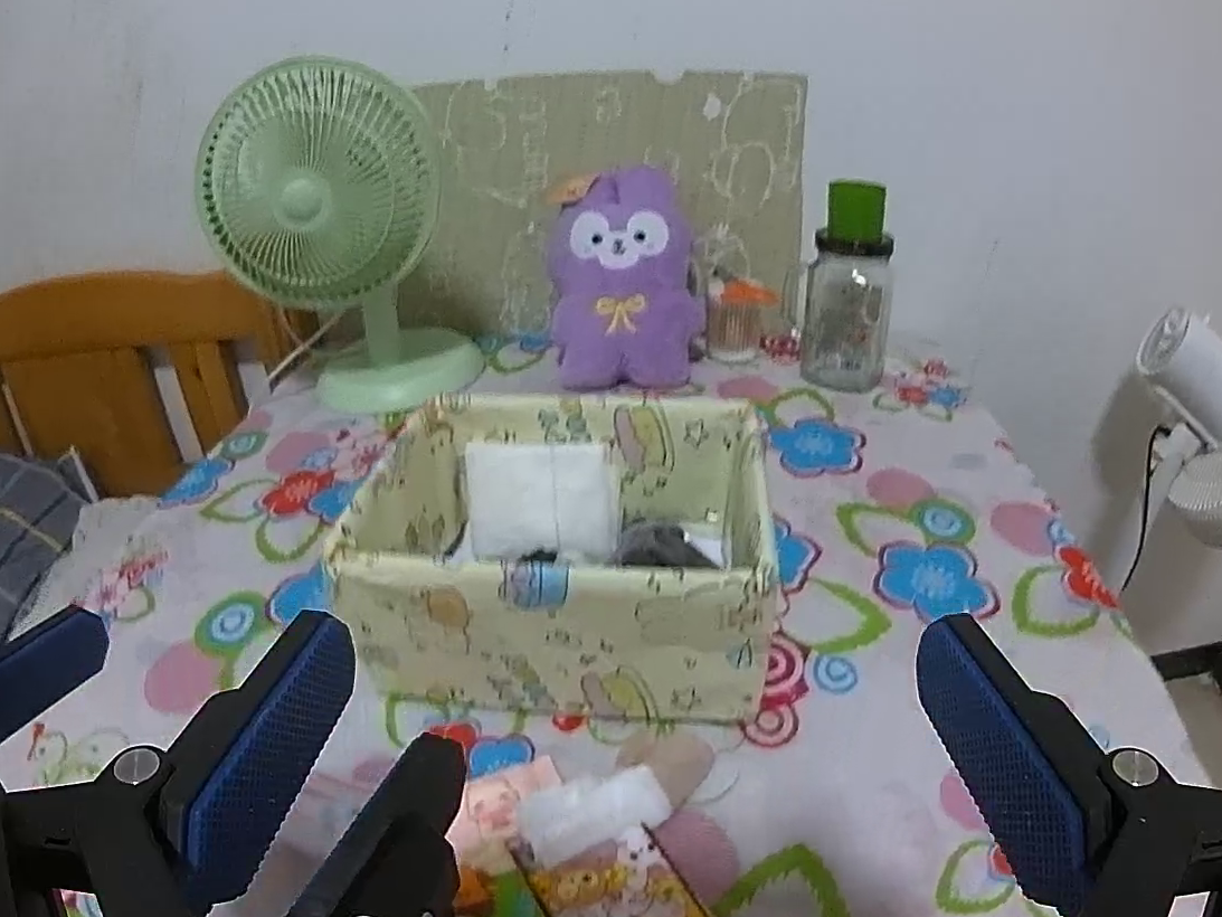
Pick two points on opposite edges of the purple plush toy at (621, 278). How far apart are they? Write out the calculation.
Real span ≈ 13.1 cm
Edges: (551, 282), (691, 276)
Span in pixels = √((691 - 551)² + (282 - 276)²) = 140 px
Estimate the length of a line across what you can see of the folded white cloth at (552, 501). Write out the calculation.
Real span ≈ 9.1 cm
Edges: (465, 502), (617, 501)
Span in pixels = √((617 - 465)² + (502 - 501)²) = 152 px
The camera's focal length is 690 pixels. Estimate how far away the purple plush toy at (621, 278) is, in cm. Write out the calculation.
Depth = focal length · real span / span in pixels = 690 · 13.1 / 140 = 64.6 cm
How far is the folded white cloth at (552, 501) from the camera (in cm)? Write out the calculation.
Depth = focal length · real span / span in pixels = 690 · 9.1 / 152 = 41.3 cm
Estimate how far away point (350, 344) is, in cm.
76.3
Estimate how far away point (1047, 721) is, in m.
0.073
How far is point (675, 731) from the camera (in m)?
0.305
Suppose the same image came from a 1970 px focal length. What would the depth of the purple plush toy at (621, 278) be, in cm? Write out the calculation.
Depth = focal length · real span / span in pixels = 1970 · 13.1 / 140 = 184.3 cm
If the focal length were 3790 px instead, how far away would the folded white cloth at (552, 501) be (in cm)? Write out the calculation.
Depth = focal length · real span / span in pixels = 3790 · 9.1 / 152 = 226.9 cm
